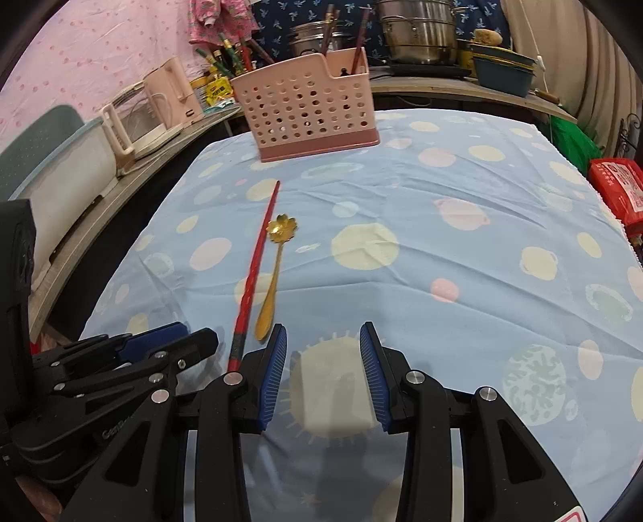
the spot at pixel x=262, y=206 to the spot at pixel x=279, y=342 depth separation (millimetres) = 158
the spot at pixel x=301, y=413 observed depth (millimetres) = 122
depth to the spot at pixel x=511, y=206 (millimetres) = 182
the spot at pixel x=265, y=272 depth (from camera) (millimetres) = 199
